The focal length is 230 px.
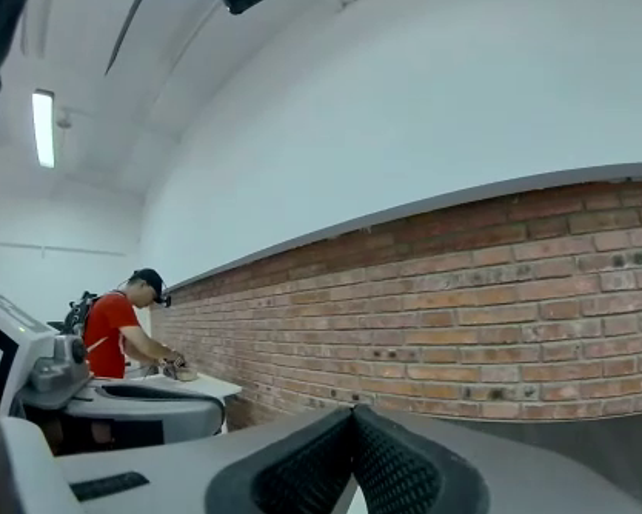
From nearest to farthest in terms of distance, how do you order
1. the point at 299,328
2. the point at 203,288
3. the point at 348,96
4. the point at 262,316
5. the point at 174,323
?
the point at 348,96 < the point at 299,328 < the point at 262,316 < the point at 203,288 < the point at 174,323

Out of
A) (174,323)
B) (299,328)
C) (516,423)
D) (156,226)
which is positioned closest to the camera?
(516,423)

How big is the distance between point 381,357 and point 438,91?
91.9 centimetres

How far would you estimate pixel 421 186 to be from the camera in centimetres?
61.7

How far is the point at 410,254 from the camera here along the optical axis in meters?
0.745

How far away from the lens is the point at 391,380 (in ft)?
2.324

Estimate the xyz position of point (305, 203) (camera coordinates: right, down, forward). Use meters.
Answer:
(-0.061, -0.207, 0.913)

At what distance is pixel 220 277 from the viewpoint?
62.05 inches

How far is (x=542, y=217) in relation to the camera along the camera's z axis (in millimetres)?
489

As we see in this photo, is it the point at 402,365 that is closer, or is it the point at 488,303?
the point at 488,303

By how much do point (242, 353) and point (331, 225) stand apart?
3.253 ft

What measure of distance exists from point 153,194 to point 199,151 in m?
1.877

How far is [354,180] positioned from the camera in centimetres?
77.1

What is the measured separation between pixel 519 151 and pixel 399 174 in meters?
0.340

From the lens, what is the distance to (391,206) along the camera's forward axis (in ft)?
2.199

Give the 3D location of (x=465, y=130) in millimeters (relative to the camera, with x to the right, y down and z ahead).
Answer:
(390, -373, 547)

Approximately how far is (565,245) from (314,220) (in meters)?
0.814

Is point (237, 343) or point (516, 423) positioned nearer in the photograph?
point (516, 423)

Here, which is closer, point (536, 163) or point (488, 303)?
point (536, 163)

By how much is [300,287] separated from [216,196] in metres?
0.897

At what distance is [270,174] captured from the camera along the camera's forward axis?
1104 millimetres

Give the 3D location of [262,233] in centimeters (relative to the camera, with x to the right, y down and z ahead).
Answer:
(-26.7, -11.1, 107.2)

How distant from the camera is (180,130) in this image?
240.2 cm
